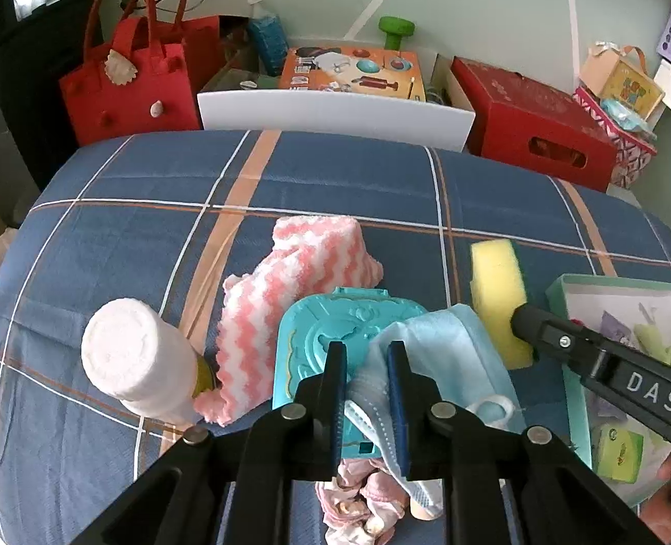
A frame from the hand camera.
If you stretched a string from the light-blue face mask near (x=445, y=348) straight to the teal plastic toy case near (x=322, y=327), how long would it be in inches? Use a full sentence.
Taking depth into account, the light-blue face mask near (x=445, y=348) and the teal plastic toy case near (x=322, y=327) are 2.2 inches apart.
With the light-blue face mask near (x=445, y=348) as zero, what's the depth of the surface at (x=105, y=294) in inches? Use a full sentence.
Relative to the camera, the surface at (x=105, y=294) is deeper than the light-blue face mask near (x=445, y=348) by 4.4 inches.
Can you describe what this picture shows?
A black gripper reaches over a blue plaid fabric surface holding a white bottle, a pink and white zigzag cloth, a teal plastic case, a light-blue face mask and a yellow sponge, with a red bag and boxes behind.
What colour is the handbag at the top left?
The handbag is red.
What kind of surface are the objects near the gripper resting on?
Blue fabric with a plaid pattern
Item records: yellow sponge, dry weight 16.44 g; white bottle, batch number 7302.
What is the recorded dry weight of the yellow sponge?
16.44 g
